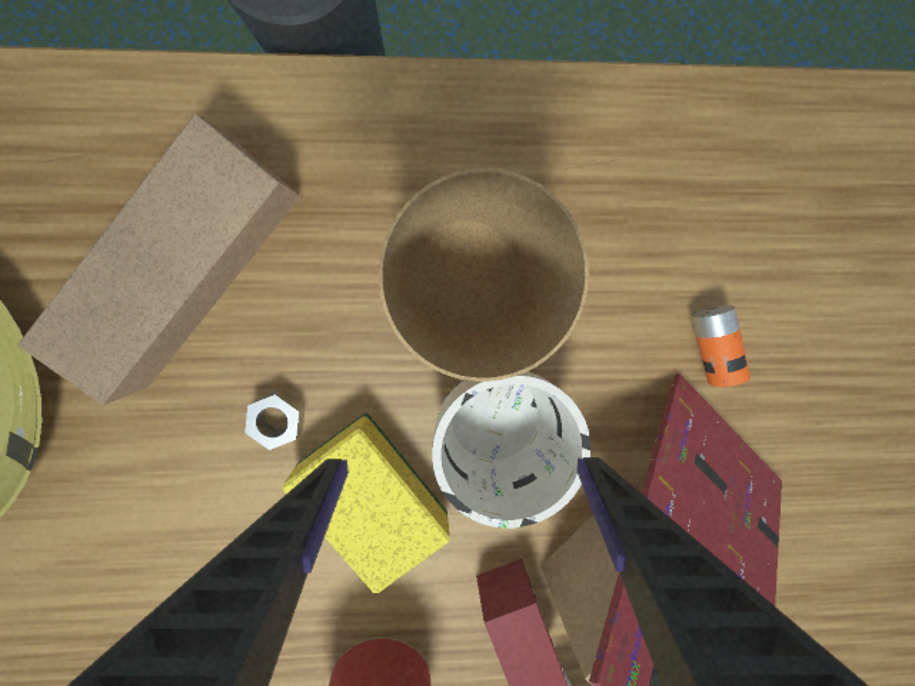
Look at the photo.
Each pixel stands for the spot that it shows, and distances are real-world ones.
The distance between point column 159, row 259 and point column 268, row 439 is 0.124 m.
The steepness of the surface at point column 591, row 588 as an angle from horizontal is 90°.
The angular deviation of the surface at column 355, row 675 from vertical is 0°.
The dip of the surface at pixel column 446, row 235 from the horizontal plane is 1°.
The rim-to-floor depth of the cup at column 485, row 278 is 0.104 m.
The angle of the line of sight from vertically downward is 9°.
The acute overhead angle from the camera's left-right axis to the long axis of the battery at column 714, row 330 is 72°.
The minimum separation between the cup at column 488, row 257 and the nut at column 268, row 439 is 0.096 m.
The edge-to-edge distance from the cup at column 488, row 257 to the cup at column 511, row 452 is 0.008 m.
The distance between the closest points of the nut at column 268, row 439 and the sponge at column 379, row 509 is 0.015 m.
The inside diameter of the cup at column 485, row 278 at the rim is 0.090 m.
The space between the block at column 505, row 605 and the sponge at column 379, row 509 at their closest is 0.052 m.
